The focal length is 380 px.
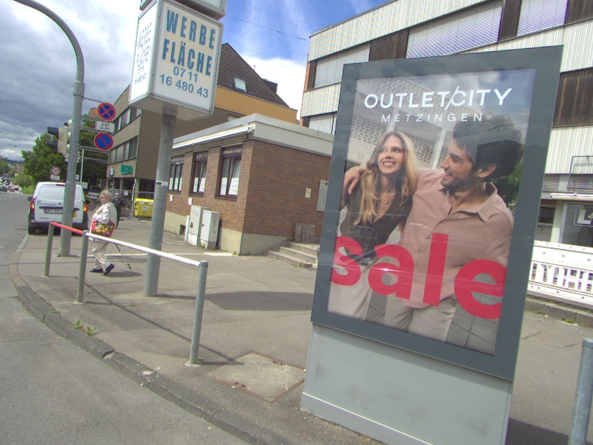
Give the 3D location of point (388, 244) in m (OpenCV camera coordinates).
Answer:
(0.65, 0.15, 2.71)

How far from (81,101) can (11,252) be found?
4.00 m

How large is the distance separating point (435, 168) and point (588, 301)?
6.30 meters

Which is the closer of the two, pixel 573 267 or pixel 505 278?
pixel 505 278

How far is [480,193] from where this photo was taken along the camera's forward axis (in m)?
2.44

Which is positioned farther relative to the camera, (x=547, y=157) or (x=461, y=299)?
(x=461, y=299)

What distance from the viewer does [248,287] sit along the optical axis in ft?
23.7

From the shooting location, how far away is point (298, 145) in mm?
12653

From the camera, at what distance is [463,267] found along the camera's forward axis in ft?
8.14

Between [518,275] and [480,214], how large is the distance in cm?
41

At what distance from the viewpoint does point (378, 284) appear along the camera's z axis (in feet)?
8.96

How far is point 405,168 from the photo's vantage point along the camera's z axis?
2.67 metres

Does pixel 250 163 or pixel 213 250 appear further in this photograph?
pixel 213 250

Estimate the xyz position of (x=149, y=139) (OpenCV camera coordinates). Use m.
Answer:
(-10.91, -5.88, 28.25)

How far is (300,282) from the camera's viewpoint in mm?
8230

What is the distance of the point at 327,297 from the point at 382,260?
4.27 meters

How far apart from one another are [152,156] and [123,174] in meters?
5.49

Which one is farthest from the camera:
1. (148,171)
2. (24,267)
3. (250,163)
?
(148,171)

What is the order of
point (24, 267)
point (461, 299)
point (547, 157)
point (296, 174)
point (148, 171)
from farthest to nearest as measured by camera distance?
1. point (148, 171)
2. point (296, 174)
3. point (24, 267)
4. point (461, 299)
5. point (547, 157)

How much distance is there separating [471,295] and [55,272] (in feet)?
24.6

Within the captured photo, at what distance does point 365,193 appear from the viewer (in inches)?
110

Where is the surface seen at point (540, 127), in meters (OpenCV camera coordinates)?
(1.44, -0.54, 2.29)

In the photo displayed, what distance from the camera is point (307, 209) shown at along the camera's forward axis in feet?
42.9
